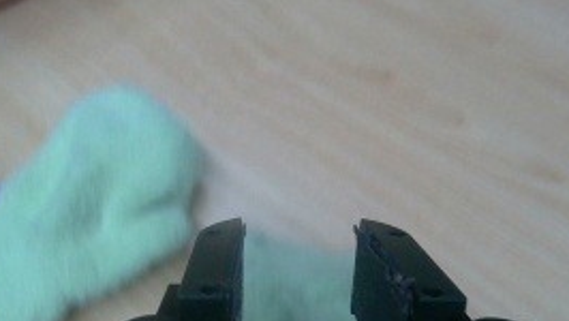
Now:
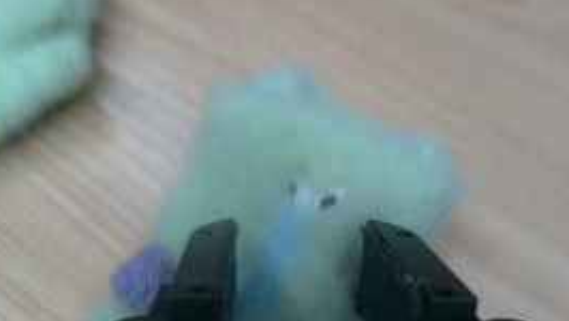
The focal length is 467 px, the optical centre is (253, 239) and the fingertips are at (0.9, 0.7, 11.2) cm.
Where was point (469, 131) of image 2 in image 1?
[505, 303]
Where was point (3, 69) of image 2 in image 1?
[123, 232]
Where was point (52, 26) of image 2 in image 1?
[164, 199]
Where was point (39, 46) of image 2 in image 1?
[153, 214]
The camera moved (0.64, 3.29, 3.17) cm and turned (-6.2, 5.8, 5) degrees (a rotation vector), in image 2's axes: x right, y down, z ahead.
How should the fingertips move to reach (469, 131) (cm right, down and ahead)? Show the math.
Same point in image 1: (505, 303)
Lens distortion: small
Corrected for the turn = (505, 303) rotated by (6.2, -5.8, -5) degrees = (448, 231)
Disparity in y = 231 - 131 = 100 px
Pixels from centre = 231 - 239 = -8 px
Depth = (focal length * move down - pixels from centre * move ahead) / disparity = (467 * 3.29 - (-8) * 3.17) / 100 = (1536.43 - (-25.36)) / 100 = 1561.79 / 100 = 15.6 cm
Right of the camera = (x - centre x) * depth / focal length = (469 - 253) * 15.6 / 467 = 7.2 cm
Down from the camera = (y - centre y) * depth / focal length = (131 - 239) * 15.6 / 467 = -3.6 cm
Offset = (right, down, depth) - fingertips = (7.2, -3.6, 15.6) - (0.9, 0.7, 11.2) = (6.3, -4.3, 4.4) cm
Between the fingers? no
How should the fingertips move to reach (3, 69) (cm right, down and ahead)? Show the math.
Same point in image 1: (123, 232)
Lens distortion: small
Corrected for the turn = (123, 232) rotated by (6.2, -5.8, -5) degrees = (67, 194)
Disparity in y = 194 - 69 = 125 px
Pixels from centre = 194 - 239 = -45 px
Depth = (focal length * move down - pixels from centre * move ahead) / disparity = (467 * 3.29 - (-45) * 3.17) / 125 = (1536.43 - (-142.65)) / 125 = 1679.08 / 125 = 13.4 cm
Right of the camera = (x - centre x) * depth / focal length = (3 - 253) * 13.4 / 467 = -7.2 cm
Down from the camera = (y - centre y) * depth / focal length = (69 - 239) * 13.4 / 467 = -4.9 cm
Offset = (right, down, depth) - fingertips = (-7.2, -4.9, 13.4) - (0.9, 0.7, 11.2) = (-8.1, -5.6, 2.2) cm
Between the fingers? no
